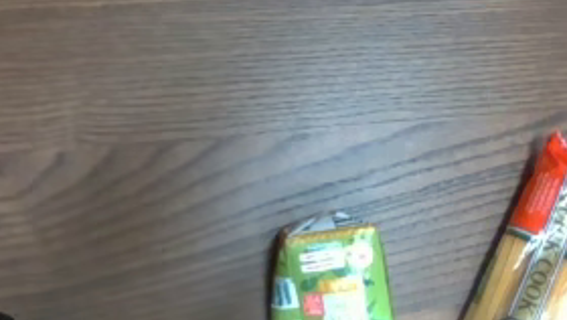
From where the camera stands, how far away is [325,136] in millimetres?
424

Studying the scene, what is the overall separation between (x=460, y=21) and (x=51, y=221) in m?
0.290

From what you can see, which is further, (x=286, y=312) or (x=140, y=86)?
(x=140, y=86)

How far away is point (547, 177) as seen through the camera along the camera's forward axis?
1.317 ft

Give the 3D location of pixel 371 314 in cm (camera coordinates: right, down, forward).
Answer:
(5.1, 8.8, 37.8)

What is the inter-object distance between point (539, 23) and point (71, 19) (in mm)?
310

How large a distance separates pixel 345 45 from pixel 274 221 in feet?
0.404

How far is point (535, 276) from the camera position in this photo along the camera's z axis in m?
0.391

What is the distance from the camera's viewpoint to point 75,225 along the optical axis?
41.2cm

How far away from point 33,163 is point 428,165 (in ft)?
0.801

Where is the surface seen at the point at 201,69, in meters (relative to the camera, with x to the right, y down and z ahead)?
(-0.051, -0.058, 0.424)

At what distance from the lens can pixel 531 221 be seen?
399 millimetres

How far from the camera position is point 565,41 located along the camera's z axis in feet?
1.437

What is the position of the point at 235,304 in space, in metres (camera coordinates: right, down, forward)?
(-0.027, 0.088, 0.413)

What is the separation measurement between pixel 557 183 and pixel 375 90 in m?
0.130

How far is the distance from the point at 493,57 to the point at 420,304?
0.564 feet

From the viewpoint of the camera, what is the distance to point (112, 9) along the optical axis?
42.4 cm

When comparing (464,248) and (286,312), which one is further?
(464,248)

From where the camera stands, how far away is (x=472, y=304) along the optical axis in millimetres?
411

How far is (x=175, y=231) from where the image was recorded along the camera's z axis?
0.414 metres
